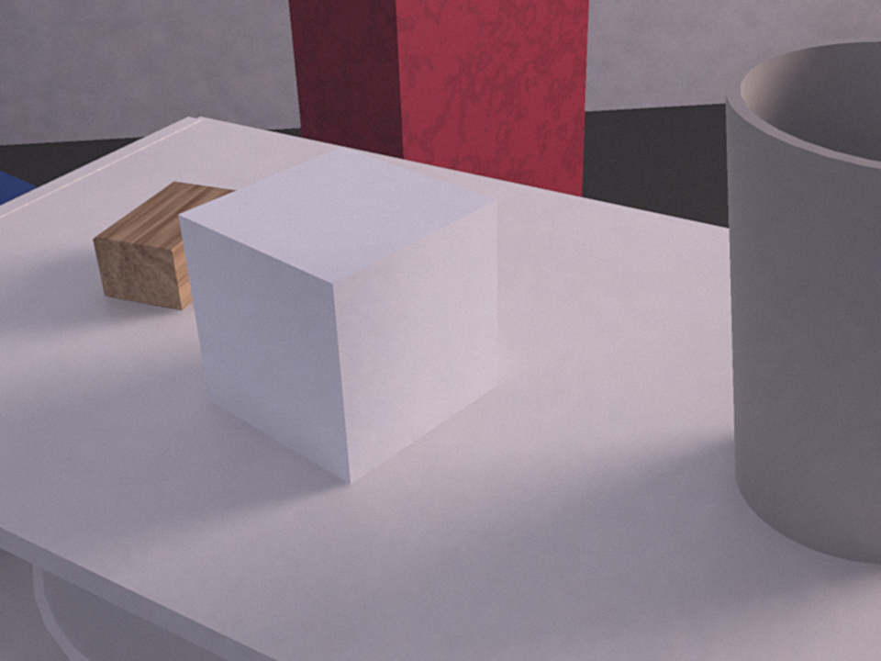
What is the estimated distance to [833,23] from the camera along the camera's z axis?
3.37 meters

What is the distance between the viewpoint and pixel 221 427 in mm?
295

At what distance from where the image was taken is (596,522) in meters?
0.26

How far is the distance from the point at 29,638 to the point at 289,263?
237 mm

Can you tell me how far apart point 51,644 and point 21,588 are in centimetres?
3.6

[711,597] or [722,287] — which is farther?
[722,287]

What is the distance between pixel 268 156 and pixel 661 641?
28.4 centimetres

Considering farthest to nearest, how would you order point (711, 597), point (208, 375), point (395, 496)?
point (208, 375), point (395, 496), point (711, 597)

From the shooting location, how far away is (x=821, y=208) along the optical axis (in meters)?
0.20

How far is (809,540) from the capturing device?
24.8cm

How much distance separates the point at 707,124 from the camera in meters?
3.33

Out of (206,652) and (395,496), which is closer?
(395,496)

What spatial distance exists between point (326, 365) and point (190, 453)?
0.167ft

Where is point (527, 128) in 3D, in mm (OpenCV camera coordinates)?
(133, -310, 1728)

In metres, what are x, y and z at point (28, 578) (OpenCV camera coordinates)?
(-0.161, 0.097, 0.441)

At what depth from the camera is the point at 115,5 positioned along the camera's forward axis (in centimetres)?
317.1

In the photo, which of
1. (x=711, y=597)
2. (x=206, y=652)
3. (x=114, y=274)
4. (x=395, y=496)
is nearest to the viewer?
(x=711, y=597)

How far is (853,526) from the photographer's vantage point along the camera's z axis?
0.24 m

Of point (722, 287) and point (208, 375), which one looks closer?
point (208, 375)

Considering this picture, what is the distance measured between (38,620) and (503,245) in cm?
22.4

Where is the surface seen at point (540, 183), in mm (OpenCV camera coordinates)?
(161, -236, 1808)

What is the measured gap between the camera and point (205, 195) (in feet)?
1.21

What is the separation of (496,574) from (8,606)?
0.26 meters
